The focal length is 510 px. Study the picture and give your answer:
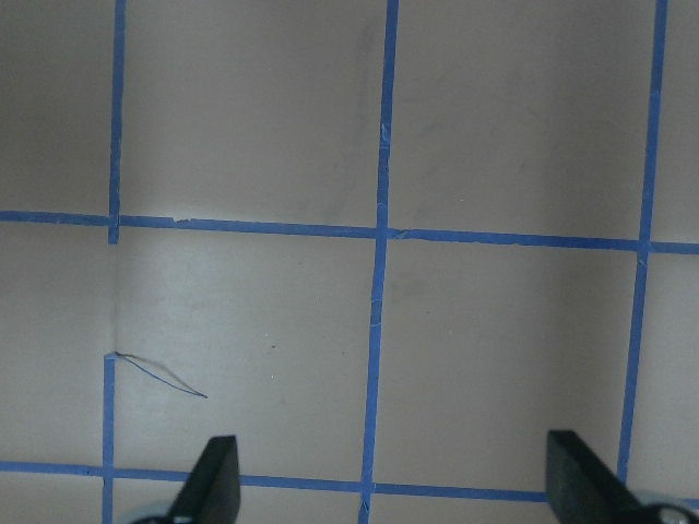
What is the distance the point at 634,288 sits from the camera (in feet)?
1.515

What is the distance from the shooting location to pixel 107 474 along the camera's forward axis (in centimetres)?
48.2

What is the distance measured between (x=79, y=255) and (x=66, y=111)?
5.16 inches

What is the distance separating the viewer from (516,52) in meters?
0.448

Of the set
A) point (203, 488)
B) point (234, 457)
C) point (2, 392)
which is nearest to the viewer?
point (203, 488)

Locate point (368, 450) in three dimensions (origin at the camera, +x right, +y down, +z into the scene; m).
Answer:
(0.016, 0.177, 0.477)

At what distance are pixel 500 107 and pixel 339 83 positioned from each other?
0.477 ft

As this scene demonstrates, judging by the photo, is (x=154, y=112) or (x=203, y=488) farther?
(x=154, y=112)

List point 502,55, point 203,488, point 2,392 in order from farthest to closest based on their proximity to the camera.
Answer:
point 2,392 → point 502,55 → point 203,488

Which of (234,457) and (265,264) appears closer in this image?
(234,457)

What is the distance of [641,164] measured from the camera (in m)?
0.453

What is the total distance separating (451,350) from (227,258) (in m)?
0.223

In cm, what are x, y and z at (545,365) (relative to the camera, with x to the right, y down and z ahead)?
(17.8, 9.5, 46.8)

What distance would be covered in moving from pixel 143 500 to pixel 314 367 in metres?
0.210

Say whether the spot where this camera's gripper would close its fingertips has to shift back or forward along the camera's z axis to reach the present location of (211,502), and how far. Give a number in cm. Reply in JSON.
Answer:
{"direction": "back", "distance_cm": 4.2}

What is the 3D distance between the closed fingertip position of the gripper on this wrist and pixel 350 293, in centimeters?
30.8

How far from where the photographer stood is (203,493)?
11.4 centimetres

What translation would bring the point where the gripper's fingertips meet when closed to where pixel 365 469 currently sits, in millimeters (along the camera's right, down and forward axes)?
(1, 138, 318)

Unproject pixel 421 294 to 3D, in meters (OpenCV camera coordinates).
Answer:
(0.063, 0.029, 0.465)

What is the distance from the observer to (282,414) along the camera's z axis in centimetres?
47.5

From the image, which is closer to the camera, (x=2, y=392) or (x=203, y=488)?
(x=203, y=488)

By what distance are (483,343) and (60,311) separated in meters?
0.393

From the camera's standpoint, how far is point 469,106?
1.483ft

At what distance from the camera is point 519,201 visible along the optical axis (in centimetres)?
45.7

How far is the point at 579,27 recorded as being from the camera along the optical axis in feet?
1.460

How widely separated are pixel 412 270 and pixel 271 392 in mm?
174

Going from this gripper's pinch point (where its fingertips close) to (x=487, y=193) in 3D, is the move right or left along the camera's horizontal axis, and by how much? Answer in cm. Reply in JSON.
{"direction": "right", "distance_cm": 11.1}
